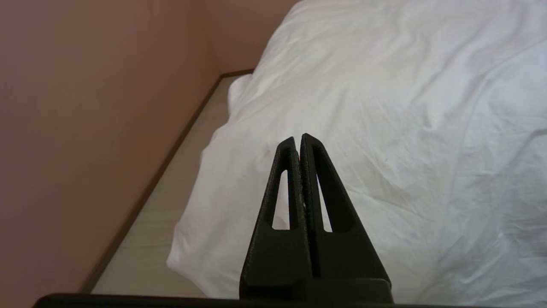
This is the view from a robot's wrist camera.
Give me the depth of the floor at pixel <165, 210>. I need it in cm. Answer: 126.3 centimeters.
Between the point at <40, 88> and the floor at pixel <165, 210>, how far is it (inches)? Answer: 25.7 inches.
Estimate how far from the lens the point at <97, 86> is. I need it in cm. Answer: 118.1 centimeters.
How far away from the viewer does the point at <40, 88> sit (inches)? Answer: 36.5 inches.
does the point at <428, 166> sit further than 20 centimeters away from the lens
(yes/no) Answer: Yes.
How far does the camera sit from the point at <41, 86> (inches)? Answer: 36.7 inches.
